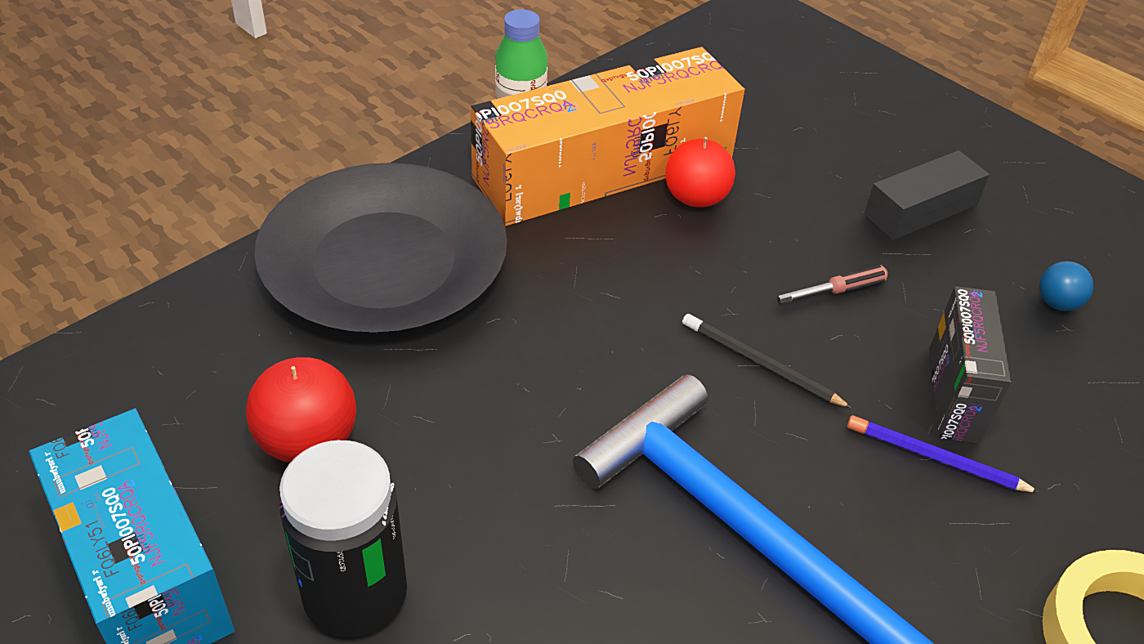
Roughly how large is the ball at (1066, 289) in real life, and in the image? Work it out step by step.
Physical span ≈ 3.8 cm
Endpoints: (1066, 261), (1066, 310)
Span in pixels = 310 − 261 = 49 px
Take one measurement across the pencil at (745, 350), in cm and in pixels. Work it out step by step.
Physical span ≈ 14.3 cm
Endpoints: (684, 318), (850, 407)
Span in pixels = √((850 − 684)² + (407 − 318)²) = 188 px
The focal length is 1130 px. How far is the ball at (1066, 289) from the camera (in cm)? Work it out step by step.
Depth = focal length × physical span / span in pixels = 1130 × 3.8 / 49 = 87.6 cm
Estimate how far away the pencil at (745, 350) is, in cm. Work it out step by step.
Depth = focal length × physical span / span in pixels = 1130 × 14.3 / 188 = 86.0 cm
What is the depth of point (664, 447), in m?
0.773
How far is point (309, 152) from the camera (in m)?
2.312
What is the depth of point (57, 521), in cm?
65.3
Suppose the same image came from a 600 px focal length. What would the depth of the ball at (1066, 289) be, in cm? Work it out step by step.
Depth = focal length × physical span / span in pixels = 600 × 3.8 / 49 = 46.5 cm
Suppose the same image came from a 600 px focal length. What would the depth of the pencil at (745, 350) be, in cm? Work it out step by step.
Depth = focal length × physical span / span in pixels = 600 × 14.3 / 188 = 45.6 cm
